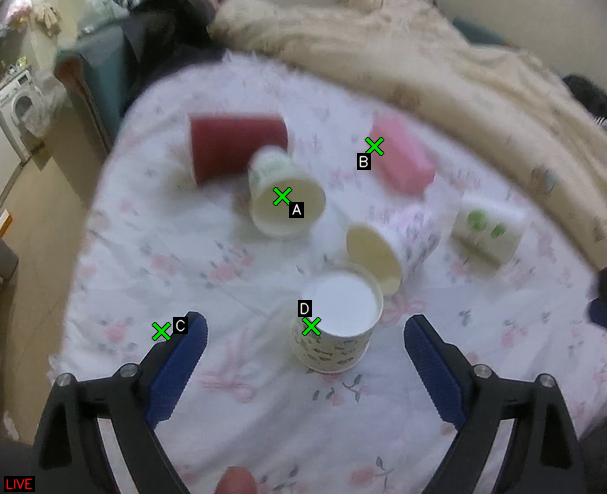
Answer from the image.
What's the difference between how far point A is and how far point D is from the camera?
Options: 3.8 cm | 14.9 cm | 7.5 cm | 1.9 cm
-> 7.5 cm
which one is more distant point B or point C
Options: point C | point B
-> point B
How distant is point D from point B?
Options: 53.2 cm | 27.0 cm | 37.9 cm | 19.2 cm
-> 27.0 cm
